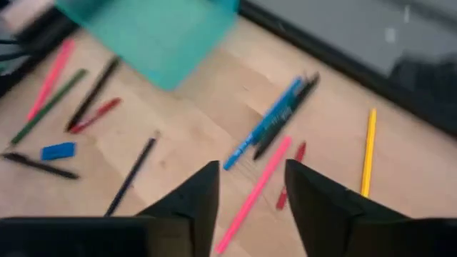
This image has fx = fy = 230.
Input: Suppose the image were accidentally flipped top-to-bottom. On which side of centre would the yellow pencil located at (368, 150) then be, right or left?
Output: right
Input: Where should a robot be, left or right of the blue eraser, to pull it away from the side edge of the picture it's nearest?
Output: right
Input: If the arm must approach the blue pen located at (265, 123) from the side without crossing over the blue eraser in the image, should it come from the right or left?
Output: right
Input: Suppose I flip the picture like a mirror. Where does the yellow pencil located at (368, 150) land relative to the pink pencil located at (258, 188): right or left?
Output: left
